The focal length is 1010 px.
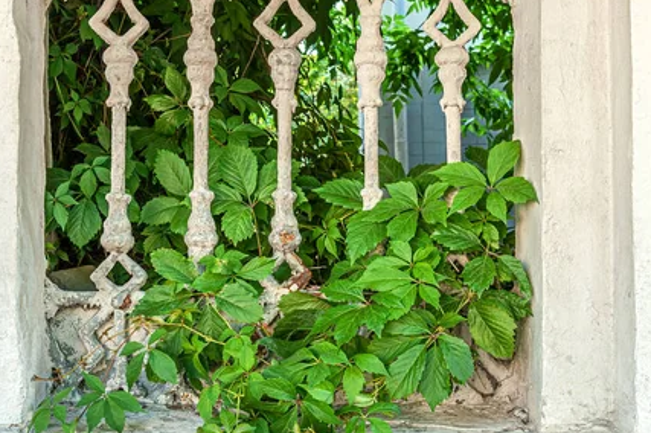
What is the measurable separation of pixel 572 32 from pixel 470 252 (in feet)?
2.12

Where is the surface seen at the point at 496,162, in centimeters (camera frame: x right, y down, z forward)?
(45, -14, 269)

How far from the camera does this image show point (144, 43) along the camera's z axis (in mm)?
3312

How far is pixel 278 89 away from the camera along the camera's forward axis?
9.20 feet

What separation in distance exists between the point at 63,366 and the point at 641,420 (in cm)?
153

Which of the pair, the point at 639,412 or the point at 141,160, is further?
the point at 141,160

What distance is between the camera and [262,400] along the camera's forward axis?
2584mm

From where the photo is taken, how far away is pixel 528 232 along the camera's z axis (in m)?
2.75

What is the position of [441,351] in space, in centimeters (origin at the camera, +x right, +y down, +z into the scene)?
(29, 34, 253)

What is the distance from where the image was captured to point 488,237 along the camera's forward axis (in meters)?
2.69

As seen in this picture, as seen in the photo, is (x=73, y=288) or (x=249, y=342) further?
(x=73, y=288)

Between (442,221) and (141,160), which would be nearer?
(442,221)

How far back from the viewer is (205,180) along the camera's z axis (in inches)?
111

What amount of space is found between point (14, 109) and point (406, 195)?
1.04 metres

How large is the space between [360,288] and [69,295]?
84cm

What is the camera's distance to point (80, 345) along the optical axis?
282 centimetres

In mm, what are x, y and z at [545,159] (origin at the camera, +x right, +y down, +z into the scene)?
(563, -147, 2611)

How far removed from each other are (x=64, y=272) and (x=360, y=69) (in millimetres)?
1074

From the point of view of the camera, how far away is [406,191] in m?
2.65

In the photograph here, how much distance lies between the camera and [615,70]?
257 centimetres

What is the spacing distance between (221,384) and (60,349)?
0.57 metres
